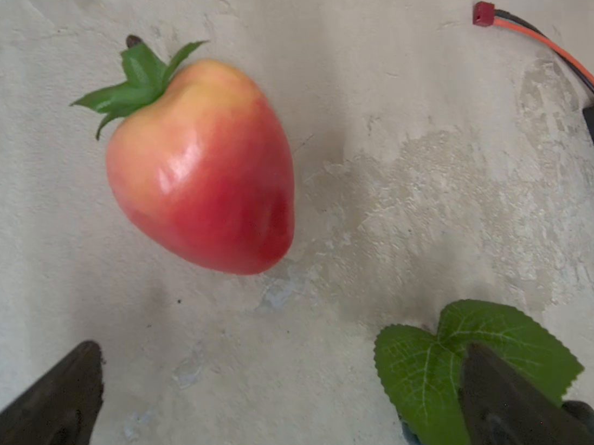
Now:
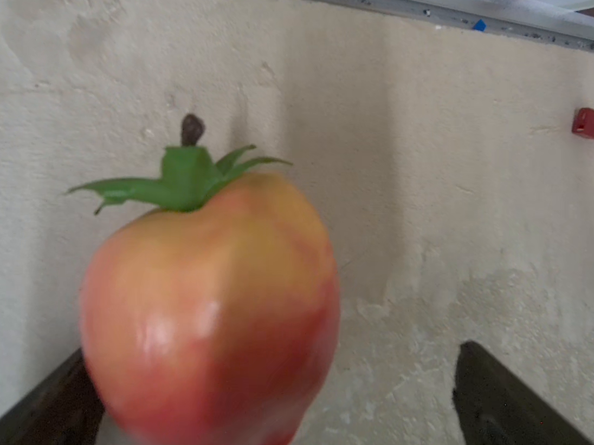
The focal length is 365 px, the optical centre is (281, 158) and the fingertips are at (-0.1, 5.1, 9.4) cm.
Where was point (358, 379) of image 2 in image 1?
[334, 217]
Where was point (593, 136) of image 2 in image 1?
[489, 23]
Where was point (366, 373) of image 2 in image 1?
[339, 212]
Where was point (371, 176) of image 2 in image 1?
[317, 72]
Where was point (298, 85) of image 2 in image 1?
[250, 10]
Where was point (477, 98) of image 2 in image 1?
[392, 6]
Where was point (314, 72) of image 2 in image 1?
out of view
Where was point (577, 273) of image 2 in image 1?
[494, 130]
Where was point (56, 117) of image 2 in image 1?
[77, 52]
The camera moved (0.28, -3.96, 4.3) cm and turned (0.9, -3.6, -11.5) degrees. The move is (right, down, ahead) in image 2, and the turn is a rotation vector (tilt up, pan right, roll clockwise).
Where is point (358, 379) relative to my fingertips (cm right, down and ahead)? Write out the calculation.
Same point in image 1: (334, 217)
Lens distortion: small
With the camera's turn undone = (334, 217) rotated by (-0.9, 3.6, 11.5) degrees = (344, 235)
Parallax in y = 235 - 379 = -144 px
Pixels from centre = 235 - 158 = 77 px
Depth = (focal length * move down - pixels from centre * move ahead) / parallax = (365 * (-3.96) - 77 * 4.3) / (-144) = (-1445.4 - 331.1) / (-144) = -1776.5 / (-144) = 12.3 cm
Right of the camera ~ 2.6 cm
Down from the camera ~ 6.9 cm
From the fingertips = (right, down, depth) - fingertips = (2.6, 6.9, 12.3) - (-0.1, 5.1, 9.4) = (2.7, 1.8, 2.9) cm
Between the fingers? no
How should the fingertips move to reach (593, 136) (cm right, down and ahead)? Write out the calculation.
Same point in image 1: (489, 23)
Lens distortion: small, but non-square pixels can throw off triangulation
Depth by eye ~ 19.4 cm
Right of the camera = (x - centre x) * depth / focal length = (593 - 281) * 19.4 / 365 = 16.6 cm
Down from the camera = (y - centre y) * depth / focal length = (136 - 158) * 19.4 / 365 = -1.2 cm
From the fingertips = (right, down, depth) - fingertips = (16.6, -1.2, 19.4) - (-0.1, 5.1, 9.4) = (16.7, -6.3, 10.0) cm
Between the fingers? no
